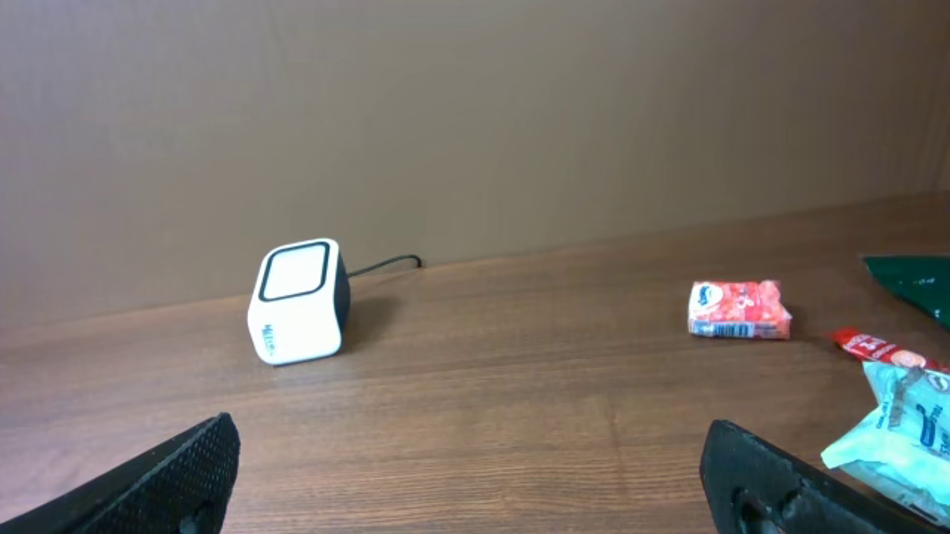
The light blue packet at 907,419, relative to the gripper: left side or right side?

right

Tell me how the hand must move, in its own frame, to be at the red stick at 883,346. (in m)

0.297 m right; 0.125 m down; 0.219 m forward

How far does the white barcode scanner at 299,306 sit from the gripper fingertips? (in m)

0.413 m

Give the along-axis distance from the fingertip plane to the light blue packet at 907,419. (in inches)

5.1 in

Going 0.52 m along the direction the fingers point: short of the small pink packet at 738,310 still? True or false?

false

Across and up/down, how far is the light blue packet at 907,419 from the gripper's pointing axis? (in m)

0.235 m right; 0.111 m down

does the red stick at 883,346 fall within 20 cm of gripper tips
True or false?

false

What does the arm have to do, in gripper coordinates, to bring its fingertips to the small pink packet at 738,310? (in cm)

21.6 cm right; 12.5 cm down; 26.9 cm forward

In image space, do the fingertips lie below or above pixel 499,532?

above

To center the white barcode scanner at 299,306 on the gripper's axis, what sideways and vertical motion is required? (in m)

0.171 m left; 0.161 m down

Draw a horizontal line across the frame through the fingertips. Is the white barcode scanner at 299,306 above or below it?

above

